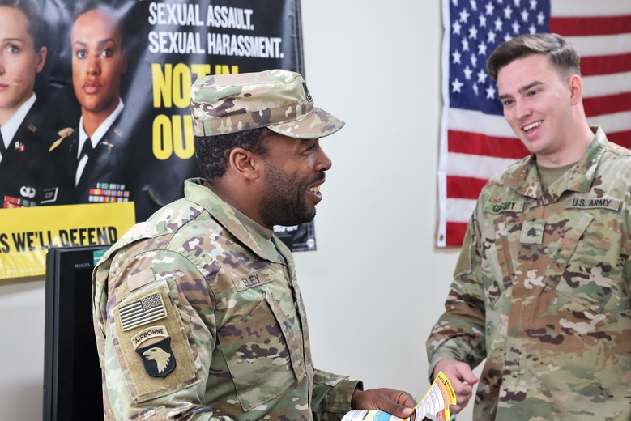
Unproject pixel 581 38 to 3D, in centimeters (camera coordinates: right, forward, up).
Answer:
(139, 445, 90)

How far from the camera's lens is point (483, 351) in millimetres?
2846

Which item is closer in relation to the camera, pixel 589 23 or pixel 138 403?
pixel 138 403

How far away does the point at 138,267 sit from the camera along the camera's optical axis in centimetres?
167

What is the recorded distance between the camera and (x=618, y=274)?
8.01 feet

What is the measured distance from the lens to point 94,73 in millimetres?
2966

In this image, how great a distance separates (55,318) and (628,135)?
3373 mm

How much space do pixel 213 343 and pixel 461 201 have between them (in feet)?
8.35

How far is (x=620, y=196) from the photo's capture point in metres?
2.46

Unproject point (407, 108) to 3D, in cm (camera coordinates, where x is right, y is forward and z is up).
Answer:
(42, 390, 47)

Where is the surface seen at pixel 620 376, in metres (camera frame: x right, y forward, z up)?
(0.87, 2.44, -0.48)

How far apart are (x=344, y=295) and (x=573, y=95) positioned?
146cm

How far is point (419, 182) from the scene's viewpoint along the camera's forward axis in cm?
396

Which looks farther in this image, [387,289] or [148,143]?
[387,289]

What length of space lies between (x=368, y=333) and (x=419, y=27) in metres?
1.41

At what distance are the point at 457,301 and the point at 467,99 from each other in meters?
1.50

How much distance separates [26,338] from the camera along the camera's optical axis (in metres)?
2.87

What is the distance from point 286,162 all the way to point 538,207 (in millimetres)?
1072

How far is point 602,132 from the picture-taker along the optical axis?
262cm

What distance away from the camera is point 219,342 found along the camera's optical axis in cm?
174

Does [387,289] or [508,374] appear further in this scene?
[387,289]

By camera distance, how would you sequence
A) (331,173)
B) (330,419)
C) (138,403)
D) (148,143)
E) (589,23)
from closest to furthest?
(138,403), (330,419), (148,143), (331,173), (589,23)

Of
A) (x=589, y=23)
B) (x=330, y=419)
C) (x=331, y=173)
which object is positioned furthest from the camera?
(x=589, y=23)
